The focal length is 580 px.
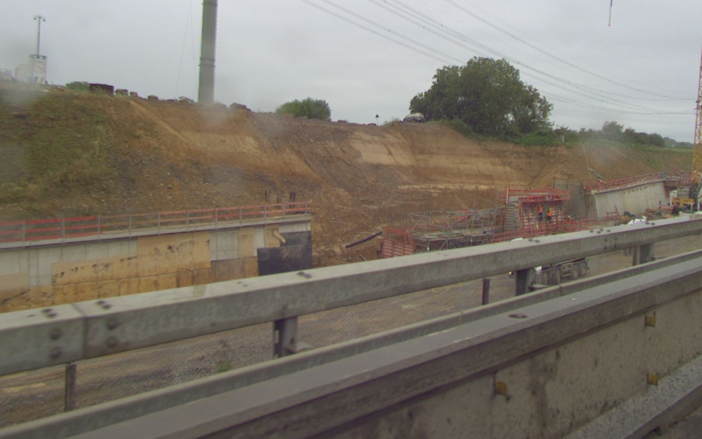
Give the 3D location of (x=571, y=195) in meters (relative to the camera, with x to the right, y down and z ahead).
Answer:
(27.28, -2.87, 71.48)

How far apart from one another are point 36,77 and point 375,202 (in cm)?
3865

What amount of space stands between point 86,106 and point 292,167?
80.3 ft

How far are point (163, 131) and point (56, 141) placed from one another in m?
8.75

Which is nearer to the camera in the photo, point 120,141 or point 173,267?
point 173,267

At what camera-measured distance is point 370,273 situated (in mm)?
54155

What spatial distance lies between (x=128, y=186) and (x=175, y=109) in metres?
23.4

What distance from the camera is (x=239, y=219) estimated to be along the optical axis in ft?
135

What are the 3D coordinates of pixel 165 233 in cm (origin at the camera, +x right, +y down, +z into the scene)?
(-1229, 86, 3834)

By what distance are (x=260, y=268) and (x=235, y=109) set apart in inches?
1229

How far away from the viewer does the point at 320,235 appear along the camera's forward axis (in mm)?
59182

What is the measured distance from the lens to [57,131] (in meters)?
43.0

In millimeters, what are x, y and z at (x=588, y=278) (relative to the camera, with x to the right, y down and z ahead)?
(7873, 1868, 19391)

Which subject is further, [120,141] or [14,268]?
[120,141]

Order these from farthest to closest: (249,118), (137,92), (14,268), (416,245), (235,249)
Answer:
(249,118), (137,92), (416,245), (235,249), (14,268)

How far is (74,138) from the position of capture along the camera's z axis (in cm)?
4319

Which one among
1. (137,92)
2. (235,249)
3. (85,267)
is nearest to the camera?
(85,267)

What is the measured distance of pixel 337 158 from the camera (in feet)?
255

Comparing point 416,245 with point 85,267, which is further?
point 416,245

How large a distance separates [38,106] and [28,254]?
54.1 feet

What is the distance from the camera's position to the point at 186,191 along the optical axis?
4361cm

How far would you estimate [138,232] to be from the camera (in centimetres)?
3675

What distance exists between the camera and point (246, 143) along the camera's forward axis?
215ft
